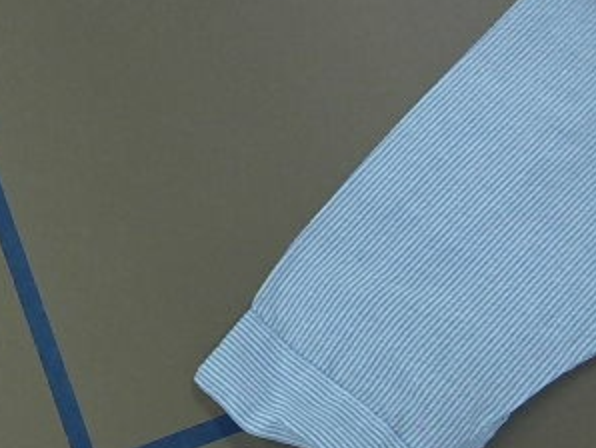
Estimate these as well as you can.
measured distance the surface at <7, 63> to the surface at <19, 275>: 0.112 metres
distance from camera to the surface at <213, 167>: 0.462 metres
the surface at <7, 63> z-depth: 0.469 metres
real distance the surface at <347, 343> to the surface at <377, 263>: 0.042 metres
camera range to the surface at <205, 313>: 0.442 metres
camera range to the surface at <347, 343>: 0.439 metres
